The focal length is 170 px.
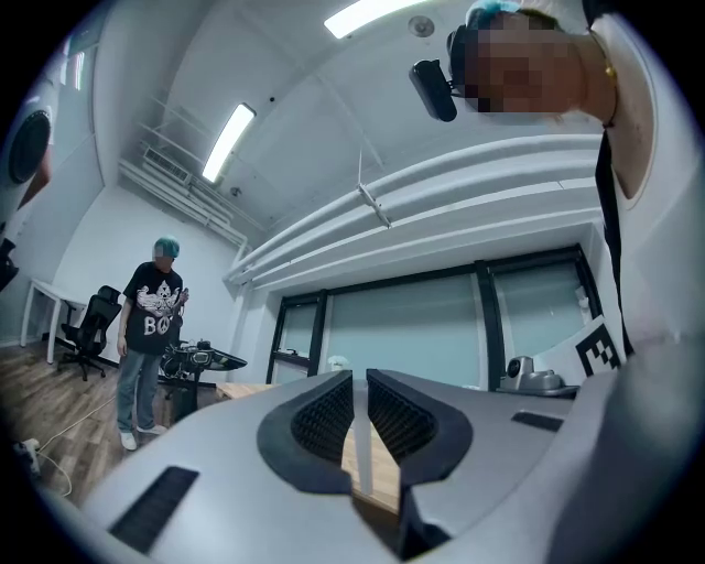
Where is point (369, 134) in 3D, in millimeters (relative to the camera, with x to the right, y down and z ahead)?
(143, -1647, 1464)

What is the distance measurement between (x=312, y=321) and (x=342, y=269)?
870 millimetres

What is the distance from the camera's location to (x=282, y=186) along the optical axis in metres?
2.228

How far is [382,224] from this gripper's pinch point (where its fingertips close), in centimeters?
119.5

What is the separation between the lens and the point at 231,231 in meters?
2.447

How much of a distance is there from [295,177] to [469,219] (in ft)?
7.456

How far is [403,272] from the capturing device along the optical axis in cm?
144.4

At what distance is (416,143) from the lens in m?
1.478

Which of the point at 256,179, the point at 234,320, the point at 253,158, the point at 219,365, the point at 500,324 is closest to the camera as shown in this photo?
the point at 500,324

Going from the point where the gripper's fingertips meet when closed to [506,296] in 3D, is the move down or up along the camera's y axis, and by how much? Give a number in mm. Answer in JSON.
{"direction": "down", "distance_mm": 42}

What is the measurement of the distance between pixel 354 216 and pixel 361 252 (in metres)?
0.412

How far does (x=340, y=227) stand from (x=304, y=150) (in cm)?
141.7

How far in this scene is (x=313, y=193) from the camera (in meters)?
2.314

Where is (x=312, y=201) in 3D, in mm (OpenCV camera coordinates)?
(-688, -1295, 2381)

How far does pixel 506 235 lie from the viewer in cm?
85.1

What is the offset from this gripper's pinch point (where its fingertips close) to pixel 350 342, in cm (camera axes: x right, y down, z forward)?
(-6.5, 53.0, 150.2)

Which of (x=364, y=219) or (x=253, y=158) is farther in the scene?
(x=253, y=158)

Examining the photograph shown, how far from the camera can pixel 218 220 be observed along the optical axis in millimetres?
2239

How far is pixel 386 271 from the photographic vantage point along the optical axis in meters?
1.461

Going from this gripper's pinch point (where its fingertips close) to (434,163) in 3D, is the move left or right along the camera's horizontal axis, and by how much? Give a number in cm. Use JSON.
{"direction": "right", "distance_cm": 41.6}

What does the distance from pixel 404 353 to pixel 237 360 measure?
1.620 meters

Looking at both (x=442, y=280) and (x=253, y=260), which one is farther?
(x=253, y=260)

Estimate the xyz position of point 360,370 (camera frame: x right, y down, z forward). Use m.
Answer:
(0.039, 0.801, 1.429)

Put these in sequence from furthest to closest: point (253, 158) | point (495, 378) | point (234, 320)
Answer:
1. point (234, 320)
2. point (253, 158)
3. point (495, 378)

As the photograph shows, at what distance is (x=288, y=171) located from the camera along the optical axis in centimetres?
199.2

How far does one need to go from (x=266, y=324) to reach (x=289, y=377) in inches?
32.01
